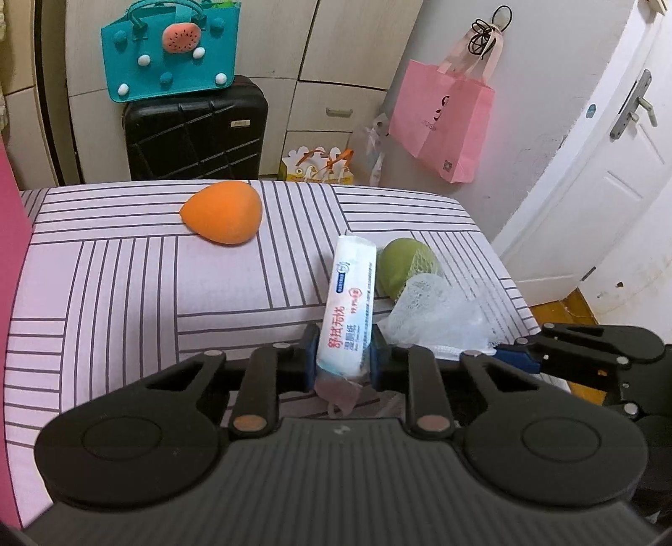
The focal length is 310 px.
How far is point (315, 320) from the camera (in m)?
0.179
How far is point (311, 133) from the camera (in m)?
1.030
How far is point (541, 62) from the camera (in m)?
0.484
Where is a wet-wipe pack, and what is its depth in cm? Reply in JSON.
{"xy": [348, 313], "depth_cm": 13.3}
